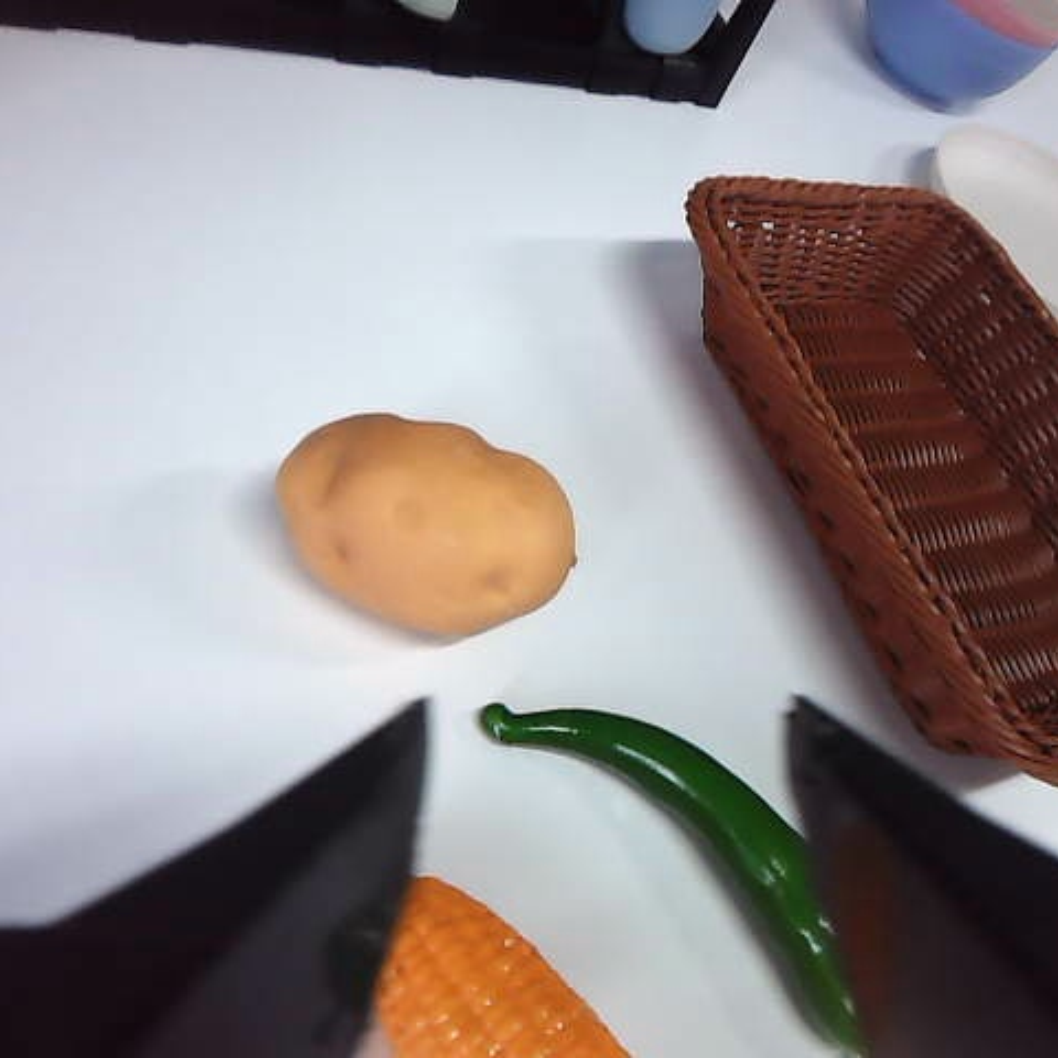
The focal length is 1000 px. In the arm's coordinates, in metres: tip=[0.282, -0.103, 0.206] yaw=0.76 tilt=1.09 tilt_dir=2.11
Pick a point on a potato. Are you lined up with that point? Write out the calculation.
Potato: at (428, 525)
Spot straight below the gripper: (351, 1045)
Gap right in the picture ≈ -0.011 m (as if seen from straight overhead; perspective puts the point's pixel right of the landing spot)
Gap up in the picture ≈ 0.118 m
Picture right, in the arm's axes = (cos(yaw), sin(yaw)) = (cos(0.76), sin(0.76)) = (0.725, 0.689)
Picture up, in the arm's axes = (-sin(yaw), cos(yaw)) = (-0.689, 0.725)
Move = gap right × picture right + gap up × picture up = -0.011 × (0.725, 0.689) + 0.118 × (-0.689, 0.725) = (-0.089, 0.078) m
Goal = tip + move = (0.282, -0.103) + (-0.089, 0.078) = (0.193, -0.025) m
Distance to move = √((-0.089)² + 0.078²) = 0.118 m
Lined up (within 0.02 m)? 0.118 ≥ 0.02, so no
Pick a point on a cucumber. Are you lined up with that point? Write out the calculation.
Cucumber: at (704, 807)
Spot straight below the gripper: (351, 1045)
Gap right in the picture ≈ 0.094 m
Gap up in the picture ≈ 0.068 m
Picture right, in the arm's axes = (cos(yaw), sin(yaw)) = (cos(0.76), sin(0.76)) = (0.725, 0.689)
Picture up, in the arm's axes = (-sin(yaw), cos(yaw)) = (-0.689, 0.725)
Move = gap right × picture right + gap up × picture up = 0.094 × (0.725, 0.689) + 0.068 × (-0.689, 0.725) = (0.021, 0.114) m
Goal = tip + move = (0.282, -0.103) + (0.021, 0.114) = (0.303, 0.011) m
Distance to move = √(0.021² + 0.114²) = 0.116 m
Lined up (within 0.02 m)? 0.116 ≥ 0.02, so no
